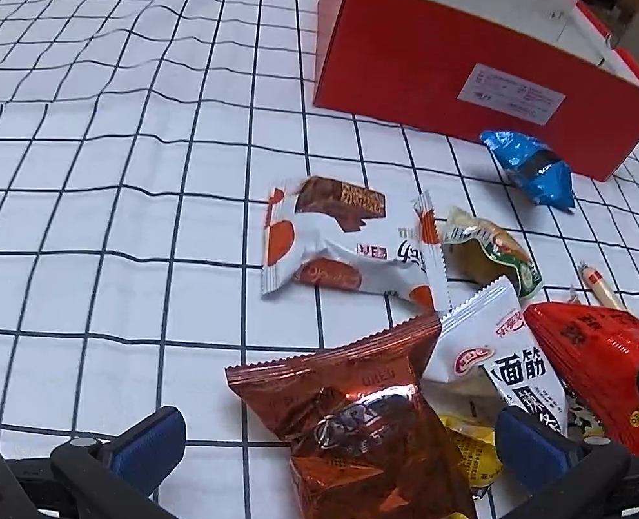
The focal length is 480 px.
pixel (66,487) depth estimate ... 77 millimeters
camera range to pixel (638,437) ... 174 millimeters
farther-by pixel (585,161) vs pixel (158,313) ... 149 millimeters
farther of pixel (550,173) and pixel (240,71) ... pixel (240,71)
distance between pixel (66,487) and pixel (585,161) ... 421 millimeters
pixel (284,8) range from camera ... 437 millimeters
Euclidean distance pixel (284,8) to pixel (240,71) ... 140 millimeters
